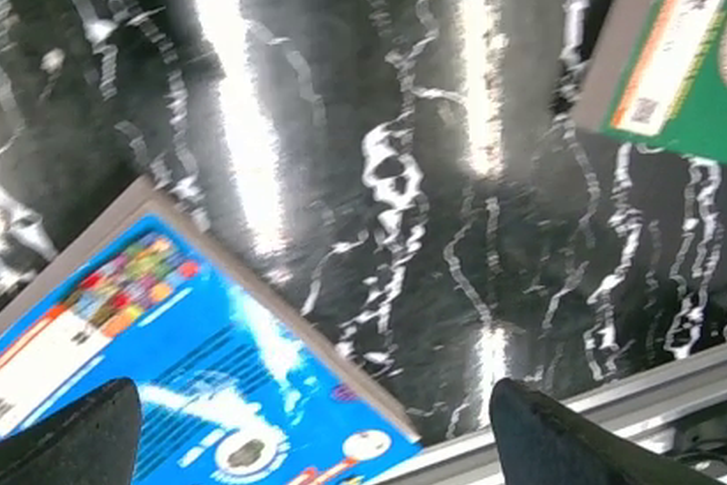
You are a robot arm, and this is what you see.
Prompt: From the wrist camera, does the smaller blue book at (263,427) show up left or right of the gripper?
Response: left

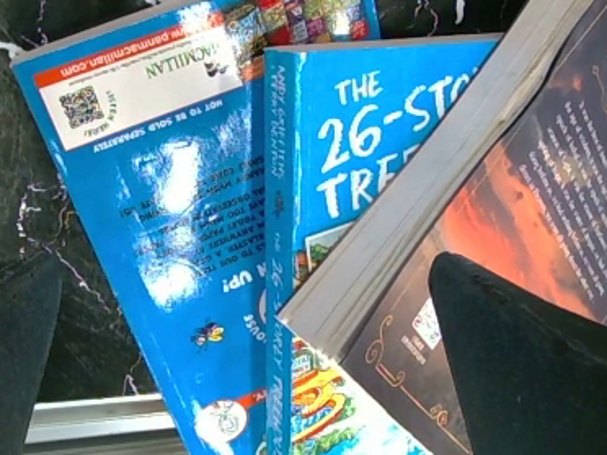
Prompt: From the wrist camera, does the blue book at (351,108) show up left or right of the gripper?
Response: right

